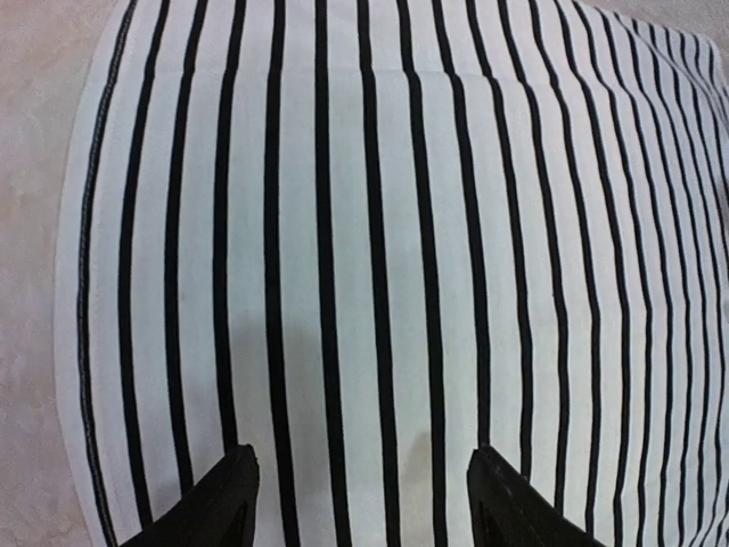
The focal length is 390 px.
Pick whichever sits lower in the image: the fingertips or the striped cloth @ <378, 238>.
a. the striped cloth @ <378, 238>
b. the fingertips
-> b
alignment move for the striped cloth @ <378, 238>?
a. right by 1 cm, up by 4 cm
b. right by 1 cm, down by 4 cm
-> a
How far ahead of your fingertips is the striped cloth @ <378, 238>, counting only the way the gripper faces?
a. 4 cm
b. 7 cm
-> b
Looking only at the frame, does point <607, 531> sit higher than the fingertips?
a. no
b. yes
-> a
